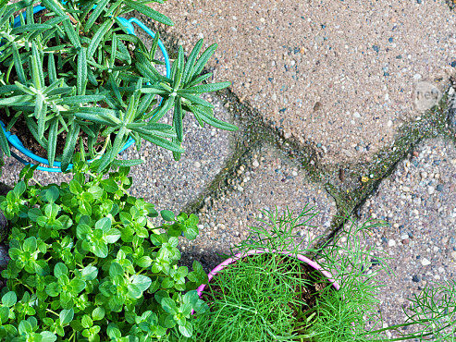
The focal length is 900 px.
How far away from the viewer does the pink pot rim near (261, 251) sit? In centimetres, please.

roughly 63.2 centimetres

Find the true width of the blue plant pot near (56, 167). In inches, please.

roughly 5.0 inches

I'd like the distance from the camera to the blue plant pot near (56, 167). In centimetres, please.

roughly 62.1 centimetres

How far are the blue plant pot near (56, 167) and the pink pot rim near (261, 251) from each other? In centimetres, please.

roughly 15.4 centimetres

